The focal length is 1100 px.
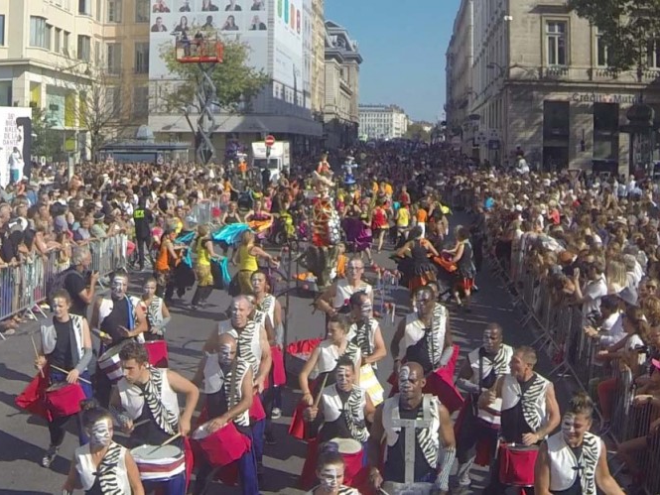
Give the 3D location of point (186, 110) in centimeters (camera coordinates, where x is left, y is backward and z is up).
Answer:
(828, -6312, 788)

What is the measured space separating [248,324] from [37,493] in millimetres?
2117

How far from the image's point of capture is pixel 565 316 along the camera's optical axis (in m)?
13.4

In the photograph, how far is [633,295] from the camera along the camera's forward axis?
41.8ft

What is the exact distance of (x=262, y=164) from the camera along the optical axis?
45842 mm

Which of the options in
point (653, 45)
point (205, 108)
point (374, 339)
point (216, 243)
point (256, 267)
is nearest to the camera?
point (374, 339)

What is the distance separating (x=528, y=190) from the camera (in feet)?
90.2

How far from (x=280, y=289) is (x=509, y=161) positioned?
113ft

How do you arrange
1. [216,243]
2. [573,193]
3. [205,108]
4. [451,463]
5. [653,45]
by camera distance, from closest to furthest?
1. [451,463]
2. [216,243]
3. [573,193]
4. [653,45]
5. [205,108]

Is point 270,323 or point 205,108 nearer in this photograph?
point 270,323

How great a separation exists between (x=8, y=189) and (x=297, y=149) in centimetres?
5361

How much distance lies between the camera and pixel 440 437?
7389 mm

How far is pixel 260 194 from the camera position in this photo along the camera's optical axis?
30206 mm

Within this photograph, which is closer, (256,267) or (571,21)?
(256,267)

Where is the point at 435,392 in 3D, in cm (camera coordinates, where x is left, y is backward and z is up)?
(-83, -874, -115)

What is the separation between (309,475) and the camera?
7.87 meters

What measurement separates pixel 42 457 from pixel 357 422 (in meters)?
3.25

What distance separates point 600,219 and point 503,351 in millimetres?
12599

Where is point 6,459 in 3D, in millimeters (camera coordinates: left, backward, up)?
(2803, -9459, -1841)

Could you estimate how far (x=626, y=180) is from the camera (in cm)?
3820

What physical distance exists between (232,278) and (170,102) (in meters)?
48.6

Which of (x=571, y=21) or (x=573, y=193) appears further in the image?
(x=571, y=21)

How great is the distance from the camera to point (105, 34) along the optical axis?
219ft
